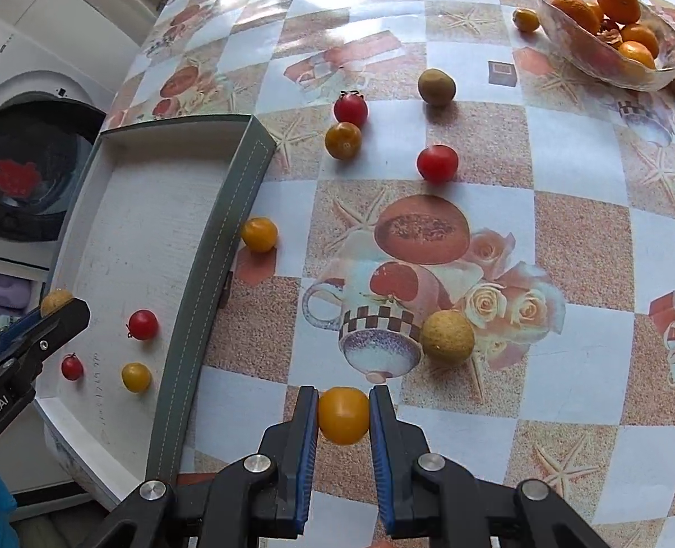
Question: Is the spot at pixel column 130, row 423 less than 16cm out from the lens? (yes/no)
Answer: no

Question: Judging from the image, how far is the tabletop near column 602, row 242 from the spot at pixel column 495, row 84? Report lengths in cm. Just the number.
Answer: 12.4

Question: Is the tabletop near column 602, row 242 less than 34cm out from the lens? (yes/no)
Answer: yes

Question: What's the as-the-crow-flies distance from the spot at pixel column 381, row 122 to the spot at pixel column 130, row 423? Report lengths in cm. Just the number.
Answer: 28.7

